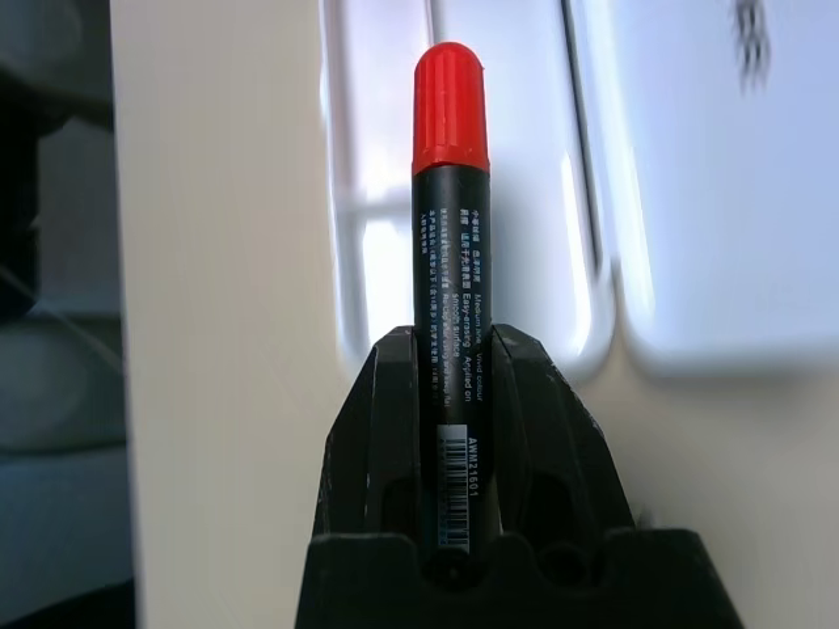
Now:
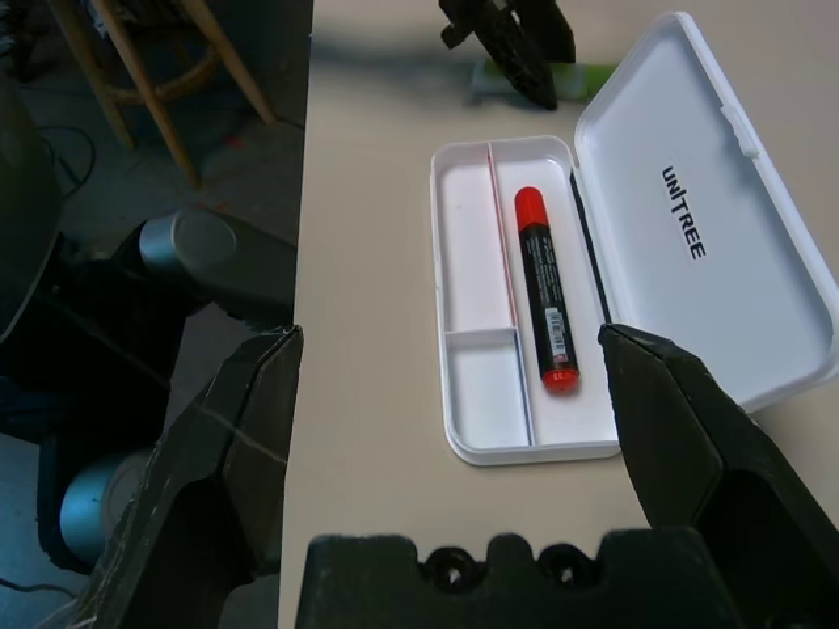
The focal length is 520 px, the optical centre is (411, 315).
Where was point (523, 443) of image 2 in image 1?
hidden
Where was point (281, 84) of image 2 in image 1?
out of view
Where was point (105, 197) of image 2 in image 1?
out of view
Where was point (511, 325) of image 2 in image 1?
hidden
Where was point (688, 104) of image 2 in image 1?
out of view
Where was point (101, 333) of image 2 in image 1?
out of view
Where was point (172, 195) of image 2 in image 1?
out of view
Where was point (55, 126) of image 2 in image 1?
out of view
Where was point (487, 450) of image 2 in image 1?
hidden
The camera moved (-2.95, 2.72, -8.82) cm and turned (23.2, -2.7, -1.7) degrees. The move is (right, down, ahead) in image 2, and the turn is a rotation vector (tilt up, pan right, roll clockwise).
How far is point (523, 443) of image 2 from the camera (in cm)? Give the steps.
Match in image 1: hidden, so can't triangulate
Depth by eye ≈ 23.7 cm
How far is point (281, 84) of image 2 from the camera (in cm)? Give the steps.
Match in image 1: out of view, so can't triangulate
Depth by eye ≈ 161.5 cm
